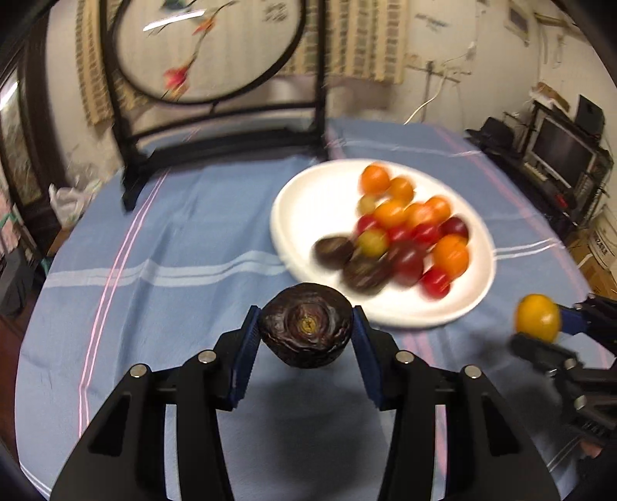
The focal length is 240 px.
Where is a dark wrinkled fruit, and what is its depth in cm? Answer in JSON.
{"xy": [307, 322], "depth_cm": 10.6}
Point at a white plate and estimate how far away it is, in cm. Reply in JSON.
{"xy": [316, 205], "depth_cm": 28.4}
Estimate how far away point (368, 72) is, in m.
0.683
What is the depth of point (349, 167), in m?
0.318
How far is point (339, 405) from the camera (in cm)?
14.8
